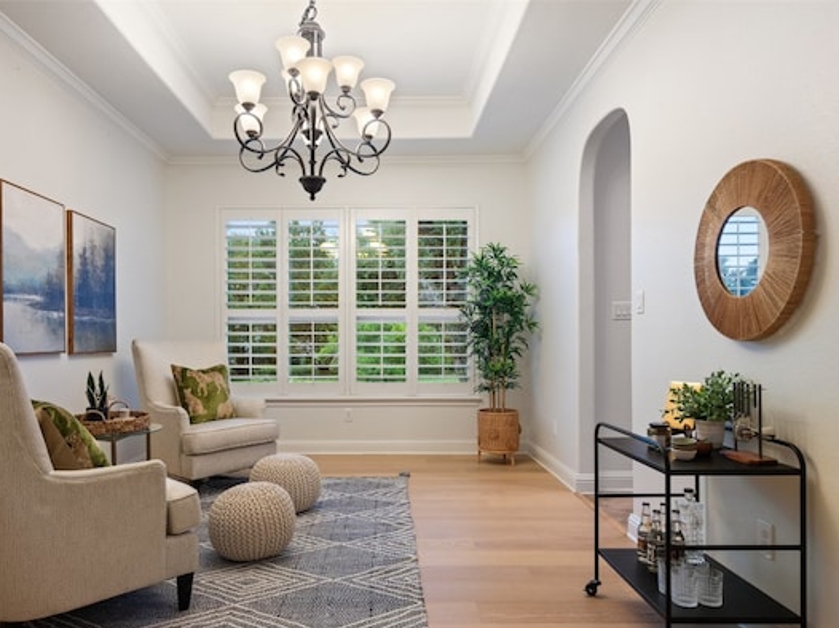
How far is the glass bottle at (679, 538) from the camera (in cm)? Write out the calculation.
Edge pixels: (676, 509), (677, 561)
Actual size ≈ 18.2 cm
Apparent size = √((677 − 676)² + (561 − 509)²) = 52 px
Focal length ≈ 610 px
Depth = focal length × actual size / apparent size = 610 × 18.2 / 52 = 213.5 cm
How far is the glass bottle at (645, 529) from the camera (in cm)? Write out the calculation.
Edge pixels: (646, 501), (642, 562)
Actual size ≈ 24.6 cm
Apparent size = √((646 − 642)² + (562 − 501)²) = 61 px
Depth = focal length × actual size / apparent size = 610 × 24.6 / 61 = 246.0 cm
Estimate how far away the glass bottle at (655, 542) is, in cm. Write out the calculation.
Edge pixels: (657, 507), (655, 571)
Actual size ≈ 24.8 cm
Apparent size = √((657 − 655)² + (571 − 507)²) = 64 px
Depth = focal length × actual size / apparent size = 610 × 24.8 / 64 = 236.4 cm
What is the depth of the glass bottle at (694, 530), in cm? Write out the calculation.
Edge pixels: (692, 488), (694, 564)
Actual size ≈ 27.8 cm
Apparent size = √((694 − 692)² + (564 − 488)²) = 76 px
Depth = focal length × actual size / apparent size = 610 × 27.8 / 76 = 223.1 cm
